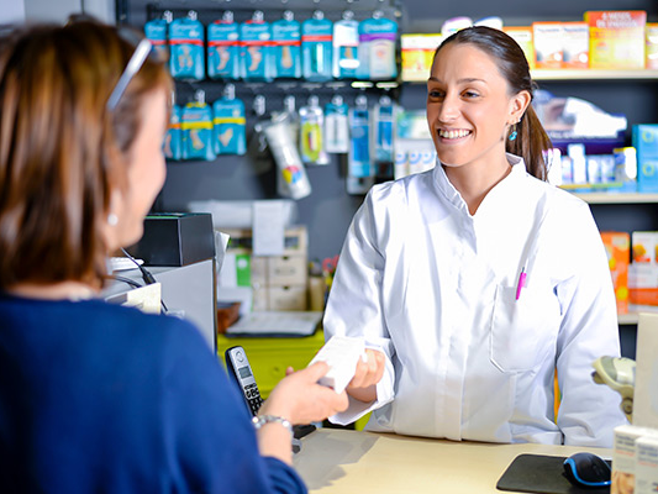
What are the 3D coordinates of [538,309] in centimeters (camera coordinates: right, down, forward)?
(49, 15, 173)

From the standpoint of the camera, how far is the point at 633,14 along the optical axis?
122 inches

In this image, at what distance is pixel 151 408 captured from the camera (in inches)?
28.4

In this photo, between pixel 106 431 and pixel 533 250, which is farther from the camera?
pixel 533 250

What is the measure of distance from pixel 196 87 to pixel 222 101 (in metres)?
0.24

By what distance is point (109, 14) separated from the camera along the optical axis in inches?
138

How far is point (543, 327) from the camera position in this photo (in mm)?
1750

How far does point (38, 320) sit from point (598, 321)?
138cm

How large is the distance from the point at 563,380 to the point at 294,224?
6.99ft

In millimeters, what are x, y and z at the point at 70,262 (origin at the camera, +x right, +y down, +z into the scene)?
(-255, 15, 731)

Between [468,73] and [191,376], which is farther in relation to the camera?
[468,73]

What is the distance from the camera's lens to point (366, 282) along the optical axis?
1830 mm

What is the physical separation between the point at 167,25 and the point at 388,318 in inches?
86.5

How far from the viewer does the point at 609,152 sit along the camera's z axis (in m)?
3.33

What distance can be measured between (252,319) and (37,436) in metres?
2.71

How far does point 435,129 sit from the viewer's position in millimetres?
1868

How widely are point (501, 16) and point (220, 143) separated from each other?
58.4 inches

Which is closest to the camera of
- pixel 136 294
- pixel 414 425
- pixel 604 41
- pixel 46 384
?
pixel 46 384

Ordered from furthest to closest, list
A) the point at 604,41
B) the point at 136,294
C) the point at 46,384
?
the point at 604,41 > the point at 136,294 > the point at 46,384

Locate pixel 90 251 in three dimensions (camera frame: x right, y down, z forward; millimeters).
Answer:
(-239, 4, 742)

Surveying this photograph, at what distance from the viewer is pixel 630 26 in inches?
123

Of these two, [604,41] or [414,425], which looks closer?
[414,425]

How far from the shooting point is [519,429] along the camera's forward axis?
1742mm
